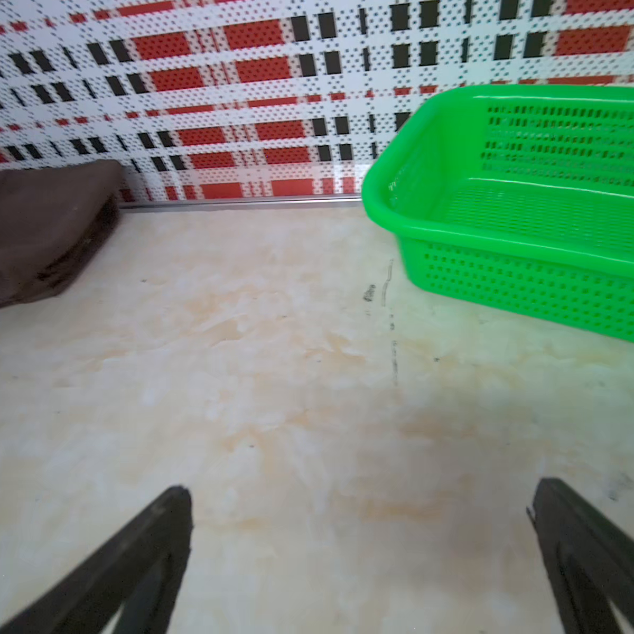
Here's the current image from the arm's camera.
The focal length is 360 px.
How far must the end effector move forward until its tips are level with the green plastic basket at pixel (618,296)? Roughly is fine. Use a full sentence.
Moving straight along its axis, the tool tip reaches the level of the green plastic basket at pixel (618,296) after 16 cm.

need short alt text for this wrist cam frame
Green basket and folded brown cloth on a marbled surface

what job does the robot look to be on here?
Unclear, maybe folding or sorting cloth

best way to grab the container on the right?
Pinch its rim from above

